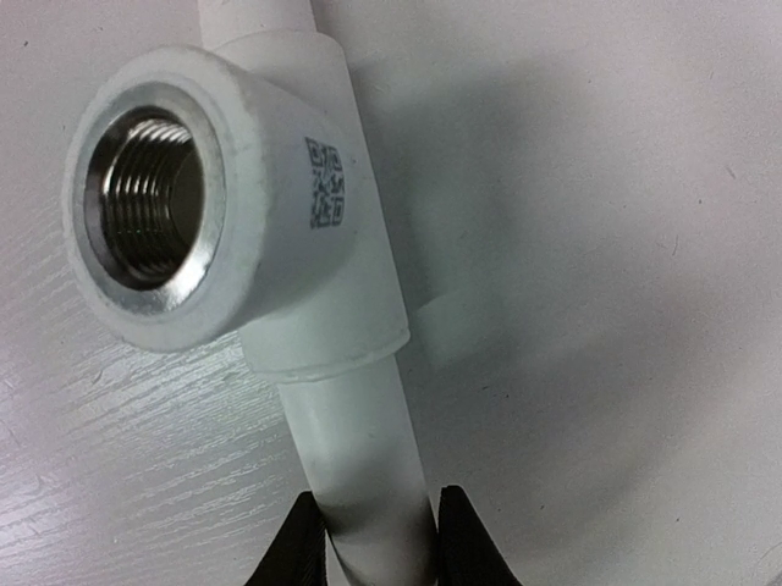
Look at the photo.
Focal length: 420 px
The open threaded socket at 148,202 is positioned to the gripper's left.
